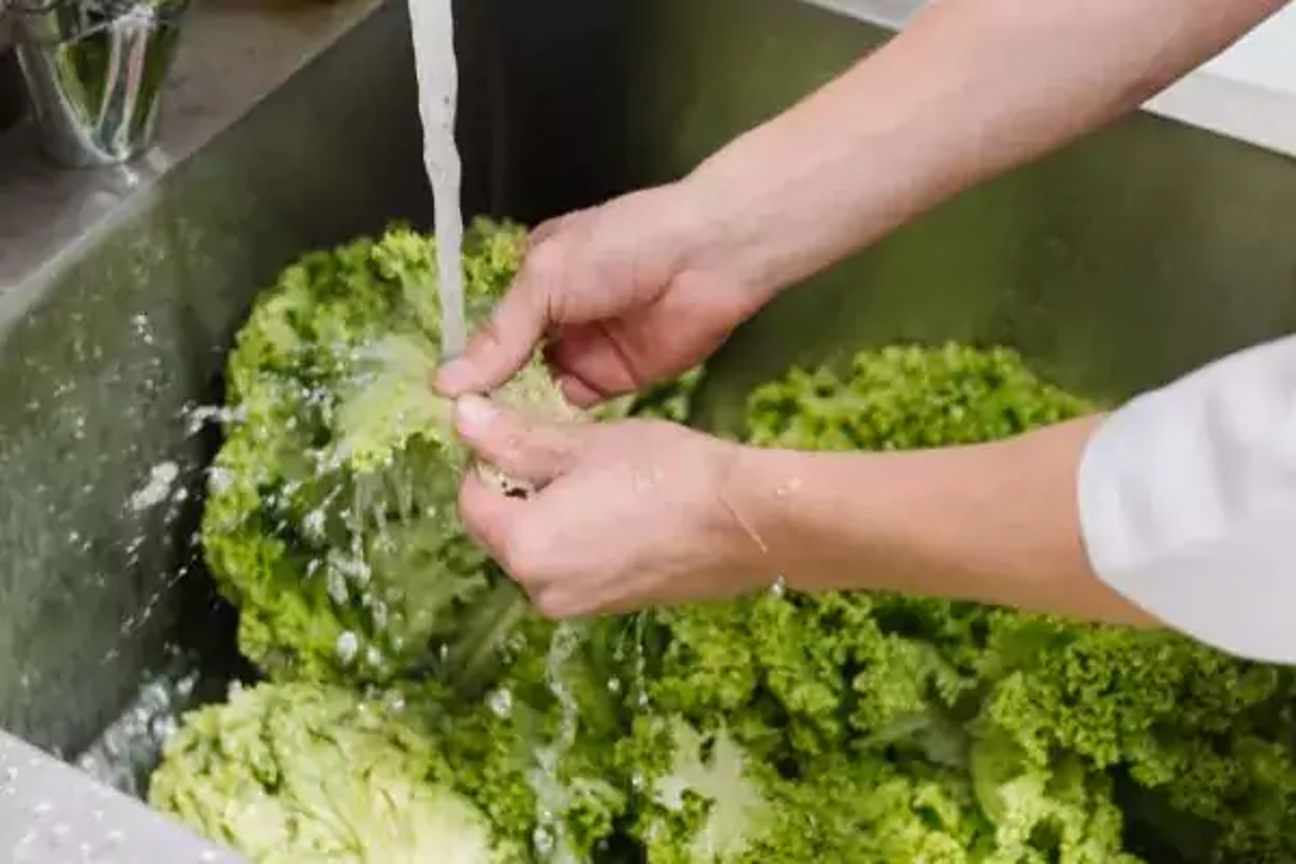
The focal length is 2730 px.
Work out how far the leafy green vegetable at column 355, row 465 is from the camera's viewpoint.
The camera is 49.6 inches from the leafy green vegetable at column 355, row 465.
